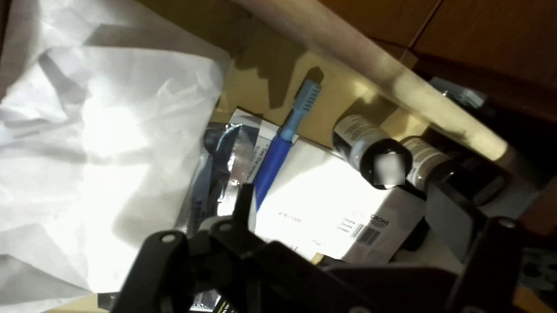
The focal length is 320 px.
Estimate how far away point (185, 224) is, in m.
0.196
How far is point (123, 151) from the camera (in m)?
0.146
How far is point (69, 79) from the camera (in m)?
0.108
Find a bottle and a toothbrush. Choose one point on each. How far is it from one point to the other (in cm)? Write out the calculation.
Bottle: pixel (364, 144), depth ≈ 19.1 cm
Toothbrush: pixel (281, 144), depth ≈ 20.1 cm
Gap across the image ≈ 5.0 cm
Depth gap = 20.1 - 19.1 = 1.0 cm
Total distance = sqrt(gap across the image^2 + depth gap^2) = sqrt(5.0^2 + 1.0^2) = 5.1 cm
